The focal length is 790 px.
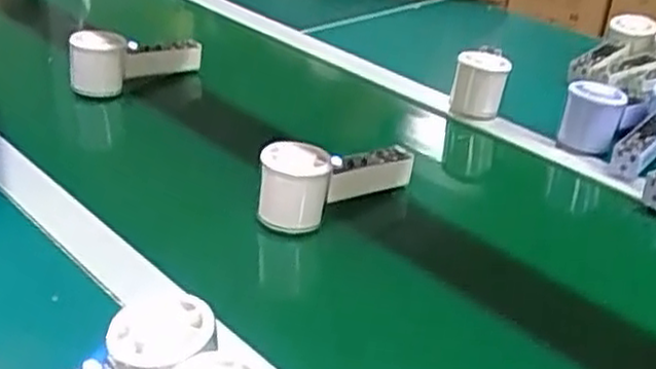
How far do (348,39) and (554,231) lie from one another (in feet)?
1.789

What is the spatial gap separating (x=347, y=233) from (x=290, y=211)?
0.221 feet

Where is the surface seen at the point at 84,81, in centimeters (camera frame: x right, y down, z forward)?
(-26.6, -11.3, 86.0)

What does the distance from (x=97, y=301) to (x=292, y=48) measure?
65.1 cm

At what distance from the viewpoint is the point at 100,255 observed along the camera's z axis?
0.593 m

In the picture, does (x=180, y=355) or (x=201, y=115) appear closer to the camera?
(x=180, y=355)

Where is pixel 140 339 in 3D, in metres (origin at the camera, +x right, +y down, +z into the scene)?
(-0.100, 0.083, 0.418)

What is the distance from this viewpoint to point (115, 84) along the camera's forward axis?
2.865ft

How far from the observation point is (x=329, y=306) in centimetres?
67.9

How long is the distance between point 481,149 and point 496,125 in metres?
0.057

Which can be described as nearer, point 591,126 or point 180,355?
point 180,355

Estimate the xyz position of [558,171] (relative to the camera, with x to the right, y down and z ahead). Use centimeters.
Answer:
(23.2, -1.3, 79.1)

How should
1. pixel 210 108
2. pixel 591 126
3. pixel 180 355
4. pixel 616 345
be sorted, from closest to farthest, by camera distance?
pixel 180 355 < pixel 616 345 < pixel 591 126 < pixel 210 108

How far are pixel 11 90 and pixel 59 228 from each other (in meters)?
0.757

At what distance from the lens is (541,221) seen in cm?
85.0

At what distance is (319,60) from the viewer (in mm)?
1078

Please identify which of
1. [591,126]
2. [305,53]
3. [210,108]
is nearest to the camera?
[591,126]

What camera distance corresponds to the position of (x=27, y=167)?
703 millimetres

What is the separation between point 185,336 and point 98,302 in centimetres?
12.9

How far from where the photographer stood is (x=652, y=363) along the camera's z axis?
613mm

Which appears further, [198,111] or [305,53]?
[305,53]

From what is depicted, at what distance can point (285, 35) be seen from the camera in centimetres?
110.9

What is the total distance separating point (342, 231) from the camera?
67.3 cm
